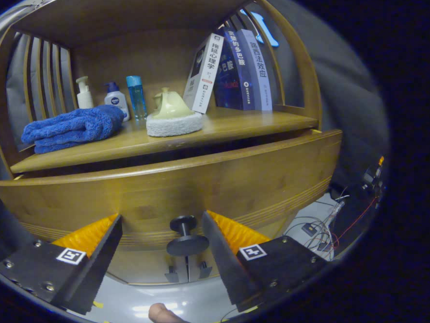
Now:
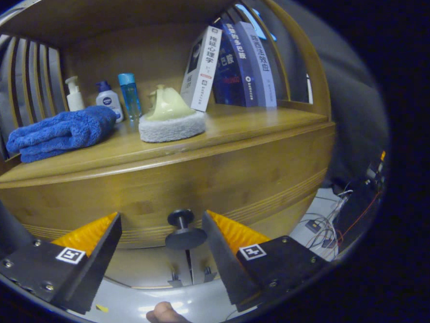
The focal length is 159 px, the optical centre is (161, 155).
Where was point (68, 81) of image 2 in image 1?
[78, 80]
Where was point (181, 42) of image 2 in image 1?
[186, 47]
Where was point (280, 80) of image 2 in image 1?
[276, 86]
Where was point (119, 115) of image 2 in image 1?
[126, 114]
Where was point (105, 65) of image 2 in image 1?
[114, 67]
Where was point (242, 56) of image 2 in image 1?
[241, 62]
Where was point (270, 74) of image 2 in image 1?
[266, 79]
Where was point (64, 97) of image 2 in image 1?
[74, 96]
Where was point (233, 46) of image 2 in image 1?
[233, 53]
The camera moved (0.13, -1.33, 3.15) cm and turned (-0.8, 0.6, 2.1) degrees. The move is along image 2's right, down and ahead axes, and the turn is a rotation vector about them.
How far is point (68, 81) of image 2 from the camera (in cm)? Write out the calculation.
In image 1: (78, 80)
Lens distortion: too large to triangulate
Depth: about 34.0 cm
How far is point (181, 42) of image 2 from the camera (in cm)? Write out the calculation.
In image 1: (186, 47)
Lens distortion: too large to triangulate
Depth: about 38.7 cm
